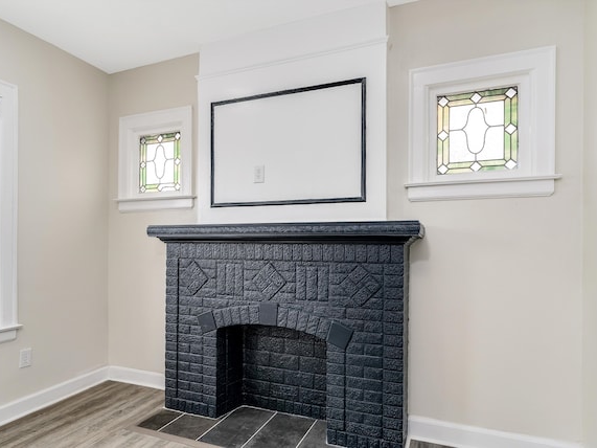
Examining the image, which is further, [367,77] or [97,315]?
[97,315]

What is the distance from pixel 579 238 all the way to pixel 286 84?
1910 millimetres

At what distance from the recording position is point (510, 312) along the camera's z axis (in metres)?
2.21

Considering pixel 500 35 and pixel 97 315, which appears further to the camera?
pixel 97 315

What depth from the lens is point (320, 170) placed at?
2.49 m

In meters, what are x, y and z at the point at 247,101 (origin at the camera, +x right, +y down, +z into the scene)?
(-0.36, -0.85, 2.70)

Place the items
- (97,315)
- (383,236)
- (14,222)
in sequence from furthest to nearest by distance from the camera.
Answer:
(97,315), (14,222), (383,236)

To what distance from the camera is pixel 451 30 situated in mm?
2324

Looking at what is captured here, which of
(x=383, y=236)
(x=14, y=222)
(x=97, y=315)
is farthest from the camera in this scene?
(x=97, y=315)

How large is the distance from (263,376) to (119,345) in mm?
1351

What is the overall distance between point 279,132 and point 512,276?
5.39ft

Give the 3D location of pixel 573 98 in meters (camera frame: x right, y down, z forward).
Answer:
(1.45, -0.66, 2.11)

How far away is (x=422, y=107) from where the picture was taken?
7.76 ft

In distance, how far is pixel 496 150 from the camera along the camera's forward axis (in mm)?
2282

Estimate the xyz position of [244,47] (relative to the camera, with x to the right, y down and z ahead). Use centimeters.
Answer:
(-38, -123, 273)

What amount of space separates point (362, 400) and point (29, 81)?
300 cm

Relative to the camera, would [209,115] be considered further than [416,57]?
Yes

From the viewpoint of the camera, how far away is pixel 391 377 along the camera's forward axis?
2.15 metres

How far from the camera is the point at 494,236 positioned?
2238mm

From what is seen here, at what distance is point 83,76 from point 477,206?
3.04 meters

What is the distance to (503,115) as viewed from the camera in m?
2.27

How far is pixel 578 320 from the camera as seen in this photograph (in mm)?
2102

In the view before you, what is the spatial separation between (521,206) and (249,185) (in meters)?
1.65
